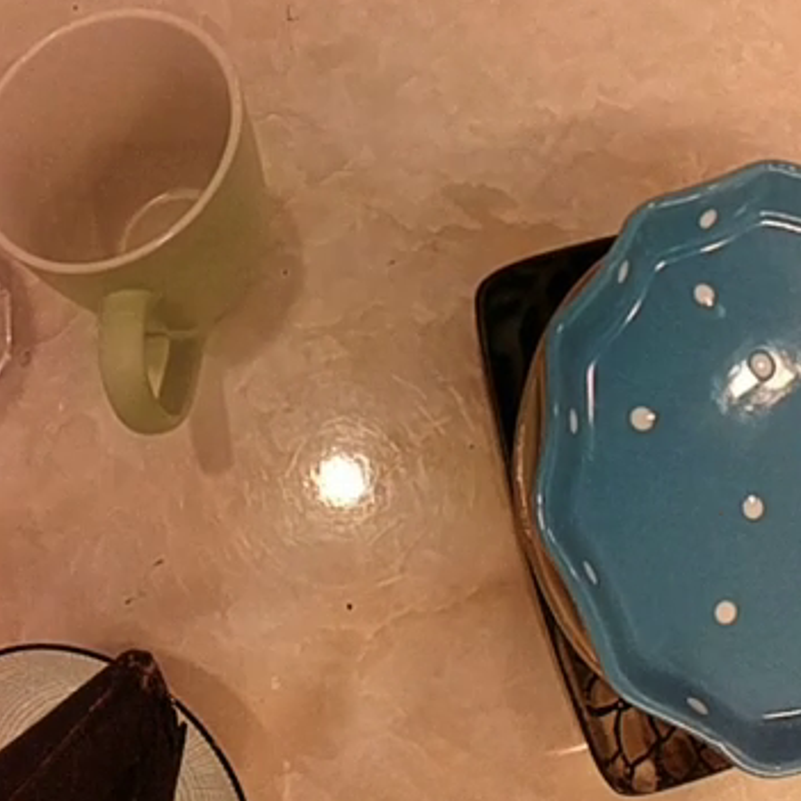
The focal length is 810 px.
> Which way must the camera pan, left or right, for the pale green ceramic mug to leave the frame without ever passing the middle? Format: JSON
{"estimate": "right"}
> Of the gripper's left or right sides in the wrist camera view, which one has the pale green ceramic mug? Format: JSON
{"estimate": "left"}
